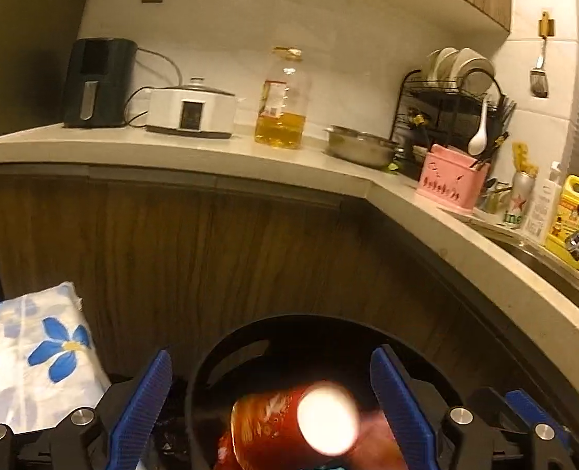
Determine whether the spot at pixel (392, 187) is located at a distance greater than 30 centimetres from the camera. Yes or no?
yes
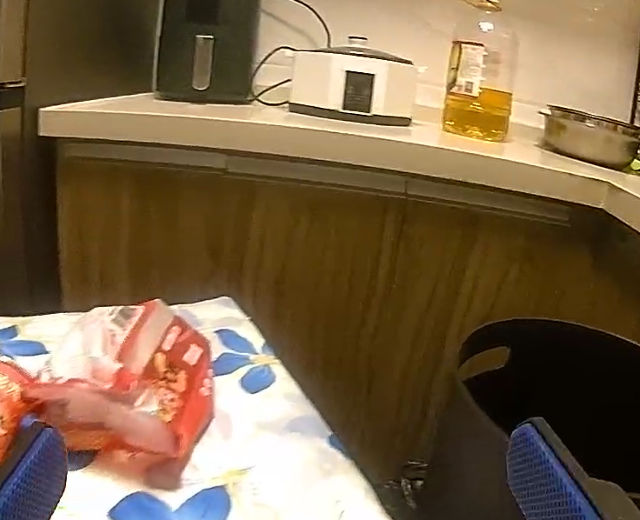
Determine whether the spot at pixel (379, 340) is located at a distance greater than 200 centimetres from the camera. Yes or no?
no
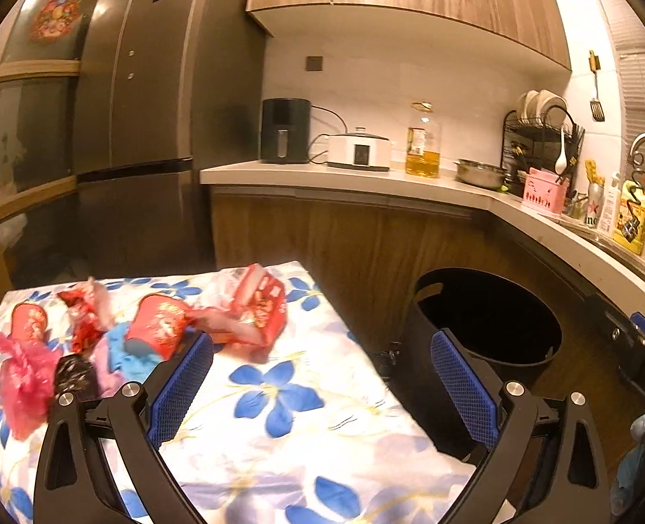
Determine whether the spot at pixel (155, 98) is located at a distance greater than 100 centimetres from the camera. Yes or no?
no
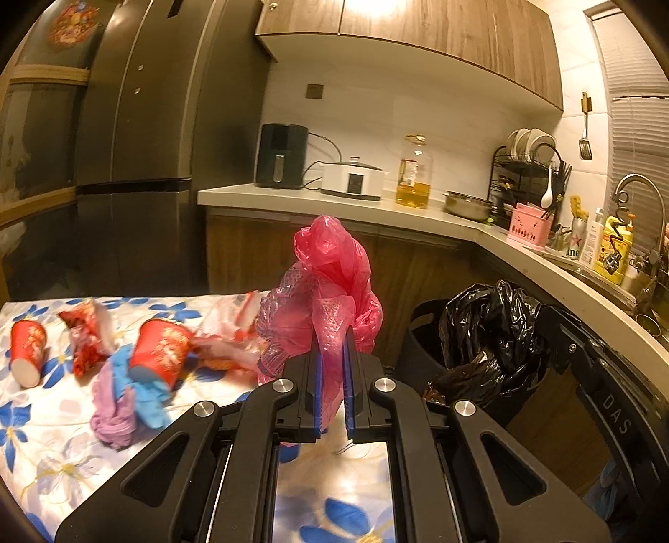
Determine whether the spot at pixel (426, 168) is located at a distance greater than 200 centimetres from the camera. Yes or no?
no
